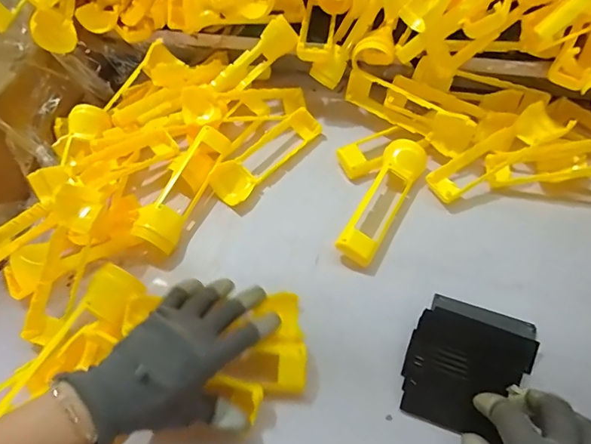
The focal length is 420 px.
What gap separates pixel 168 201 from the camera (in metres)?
0.531

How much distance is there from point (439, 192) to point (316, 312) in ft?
0.685

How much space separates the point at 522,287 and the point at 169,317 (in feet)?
1.113

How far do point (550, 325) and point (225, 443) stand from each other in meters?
0.317

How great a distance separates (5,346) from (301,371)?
1.089ft

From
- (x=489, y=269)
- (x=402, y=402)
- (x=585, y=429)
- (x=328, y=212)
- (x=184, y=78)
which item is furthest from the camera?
(x=184, y=78)

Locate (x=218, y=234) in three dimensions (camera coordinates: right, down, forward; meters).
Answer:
(-0.091, 0.015, 0.497)

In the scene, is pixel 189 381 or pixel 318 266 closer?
pixel 189 381

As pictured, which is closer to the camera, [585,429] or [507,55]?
[585,429]

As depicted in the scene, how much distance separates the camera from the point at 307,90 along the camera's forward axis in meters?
0.623

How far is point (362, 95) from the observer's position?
1.815 feet

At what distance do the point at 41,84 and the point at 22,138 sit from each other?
7.8cm

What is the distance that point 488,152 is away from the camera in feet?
1.664

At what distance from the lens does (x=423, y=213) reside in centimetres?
49.2

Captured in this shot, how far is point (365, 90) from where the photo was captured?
54.8 cm

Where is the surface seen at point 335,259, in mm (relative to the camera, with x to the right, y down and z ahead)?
(44, 41, 468)

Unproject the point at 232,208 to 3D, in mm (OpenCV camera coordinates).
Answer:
(-76, -17, 510)

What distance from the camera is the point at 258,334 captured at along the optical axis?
0.367 m

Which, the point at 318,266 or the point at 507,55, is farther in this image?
the point at 507,55

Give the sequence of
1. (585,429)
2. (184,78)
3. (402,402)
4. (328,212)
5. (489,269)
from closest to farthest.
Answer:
(585,429) < (402,402) < (489,269) < (328,212) < (184,78)

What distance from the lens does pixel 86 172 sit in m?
0.492

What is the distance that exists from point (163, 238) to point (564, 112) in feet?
1.711

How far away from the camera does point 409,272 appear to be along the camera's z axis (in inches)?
17.68
